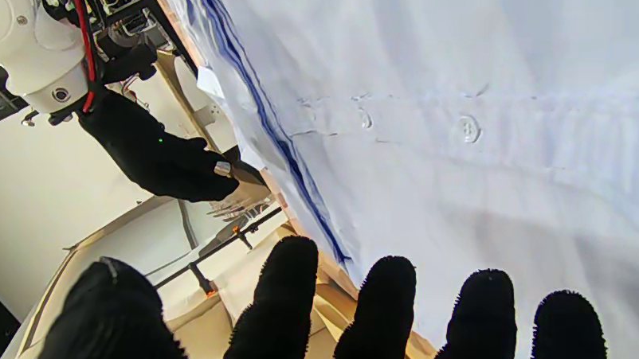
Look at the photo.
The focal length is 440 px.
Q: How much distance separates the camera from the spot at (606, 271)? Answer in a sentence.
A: The camera is separated from the spot at (606, 271) by 16.1 cm.
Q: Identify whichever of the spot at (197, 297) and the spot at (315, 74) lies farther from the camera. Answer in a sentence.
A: Between the spot at (197, 297) and the spot at (315, 74), the more distant from the lens is the spot at (197, 297).
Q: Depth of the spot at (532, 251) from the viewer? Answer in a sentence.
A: The spot at (532, 251) is at a depth of 19.3 cm.
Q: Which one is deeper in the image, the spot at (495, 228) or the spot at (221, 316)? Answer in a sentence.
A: As for the spot at (221, 316) and the spot at (495, 228), the farther away is the spot at (221, 316).
